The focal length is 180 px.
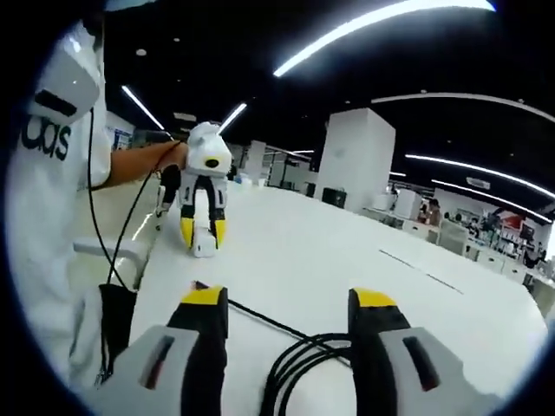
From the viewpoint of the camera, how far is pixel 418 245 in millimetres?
714

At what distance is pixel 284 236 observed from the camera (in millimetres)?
488

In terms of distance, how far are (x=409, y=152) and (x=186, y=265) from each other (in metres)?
5.486

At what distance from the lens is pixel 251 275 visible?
0.861ft

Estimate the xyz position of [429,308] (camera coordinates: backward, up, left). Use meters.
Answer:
(-0.218, -0.173, -0.255)

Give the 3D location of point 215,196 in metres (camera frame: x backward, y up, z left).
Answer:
(-0.309, 0.027, 0.129)

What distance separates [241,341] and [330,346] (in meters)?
0.090

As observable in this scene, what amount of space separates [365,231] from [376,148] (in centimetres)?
303.1

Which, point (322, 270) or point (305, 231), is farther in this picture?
point (305, 231)

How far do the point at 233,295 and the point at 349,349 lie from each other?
0.490ft

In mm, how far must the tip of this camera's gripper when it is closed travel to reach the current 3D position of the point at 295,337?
80

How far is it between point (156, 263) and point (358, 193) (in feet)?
10.810

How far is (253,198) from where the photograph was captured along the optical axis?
1.034m

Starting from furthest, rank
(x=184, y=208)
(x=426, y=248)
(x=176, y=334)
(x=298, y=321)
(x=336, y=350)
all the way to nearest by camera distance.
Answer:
(x=426, y=248) > (x=184, y=208) > (x=298, y=321) > (x=336, y=350) > (x=176, y=334)

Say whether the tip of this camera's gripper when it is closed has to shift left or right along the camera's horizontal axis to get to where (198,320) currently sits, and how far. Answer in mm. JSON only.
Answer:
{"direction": "left", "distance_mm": 53}

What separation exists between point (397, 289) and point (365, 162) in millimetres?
3191

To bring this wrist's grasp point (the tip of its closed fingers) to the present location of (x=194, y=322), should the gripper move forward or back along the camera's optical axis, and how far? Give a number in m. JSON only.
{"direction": "back", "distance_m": 0.063}

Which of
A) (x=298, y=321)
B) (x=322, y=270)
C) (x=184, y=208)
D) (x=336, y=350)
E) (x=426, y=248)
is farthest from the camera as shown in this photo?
(x=426, y=248)

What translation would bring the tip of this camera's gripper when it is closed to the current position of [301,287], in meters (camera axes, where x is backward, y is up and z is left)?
(-0.131, -0.059, -0.010)

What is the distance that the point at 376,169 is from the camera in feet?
10.613

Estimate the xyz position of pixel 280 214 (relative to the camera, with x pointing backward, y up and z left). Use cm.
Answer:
(-75.7, -1.2, 2.9)

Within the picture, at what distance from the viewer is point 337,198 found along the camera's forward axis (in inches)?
122.18

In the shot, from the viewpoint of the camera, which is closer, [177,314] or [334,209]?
[177,314]

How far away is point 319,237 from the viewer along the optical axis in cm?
54.5

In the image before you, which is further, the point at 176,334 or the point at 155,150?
the point at 155,150

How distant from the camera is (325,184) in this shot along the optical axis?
12.045 ft

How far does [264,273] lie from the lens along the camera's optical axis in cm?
27.6
